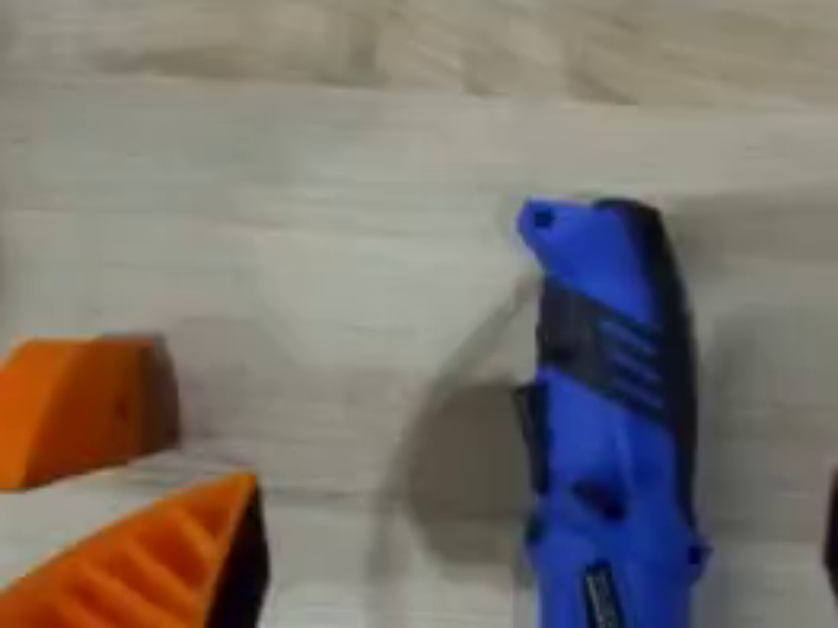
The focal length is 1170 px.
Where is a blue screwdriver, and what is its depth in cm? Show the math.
Pixel: (606, 403)
Opposite edges: (537, 568), (705, 558)
Size in the image = √((705 - 537)² + (568 - 558)²) = 168 px
True size ≈ 5.2 cm
Depth = focal length · true size / size in the image = 1170 · 5.2 / 168 = 36.2 cm
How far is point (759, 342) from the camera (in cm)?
37.4
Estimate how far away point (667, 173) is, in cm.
37.0
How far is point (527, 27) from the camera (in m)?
0.368
